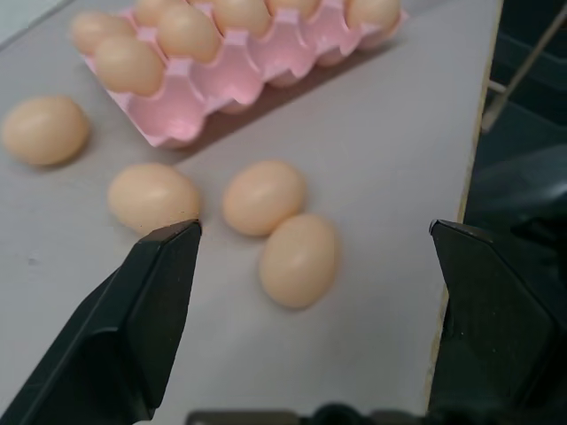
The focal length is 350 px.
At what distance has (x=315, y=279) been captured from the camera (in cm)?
16.1

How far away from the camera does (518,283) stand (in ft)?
0.222

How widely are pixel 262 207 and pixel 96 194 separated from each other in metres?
0.106

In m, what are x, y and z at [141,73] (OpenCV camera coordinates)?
(-0.090, -0.089, 0.219)

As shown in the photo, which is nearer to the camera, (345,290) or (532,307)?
(532,307)

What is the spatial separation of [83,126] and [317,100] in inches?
6.26

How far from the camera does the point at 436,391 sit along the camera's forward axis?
0.532 ft

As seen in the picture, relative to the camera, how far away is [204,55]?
23.5 centimetres

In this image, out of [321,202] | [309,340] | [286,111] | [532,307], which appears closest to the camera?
[532,307]

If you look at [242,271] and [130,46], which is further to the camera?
[130,46]

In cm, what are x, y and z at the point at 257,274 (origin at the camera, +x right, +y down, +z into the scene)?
(-1.4, 3.2, 18.4)

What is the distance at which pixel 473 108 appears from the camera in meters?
0.259

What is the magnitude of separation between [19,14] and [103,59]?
173 millimetres

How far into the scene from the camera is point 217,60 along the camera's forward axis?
0.773 ft

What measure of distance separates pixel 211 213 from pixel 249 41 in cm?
12.6

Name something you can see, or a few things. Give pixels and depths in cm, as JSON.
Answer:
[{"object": "egg carton", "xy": [239, 75], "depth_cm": 23.9}]

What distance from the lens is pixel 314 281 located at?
0.526ft

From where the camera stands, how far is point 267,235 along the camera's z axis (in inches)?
7.68
